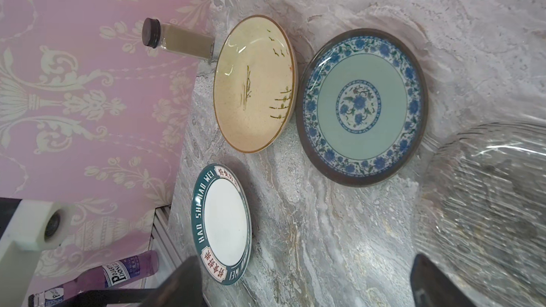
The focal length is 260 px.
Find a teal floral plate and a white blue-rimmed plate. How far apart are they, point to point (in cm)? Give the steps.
Teal floral plate: at (361, 100), depth ≈ 27.2 cm
White blue-rimmed plate: at (219, 209), depth ≈ 45.0 cm
Gap in the image plane ≈ 26.6 cm
Depth gap = 45.0 − 27.2 = 17.8 cm
Straight-line distance = √(gap in the image plane² + depth gap²) = √(26.6² + 17.8²) = 32.0 cm
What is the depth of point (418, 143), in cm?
22.0
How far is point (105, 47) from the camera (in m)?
0.464
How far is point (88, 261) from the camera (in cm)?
57.7
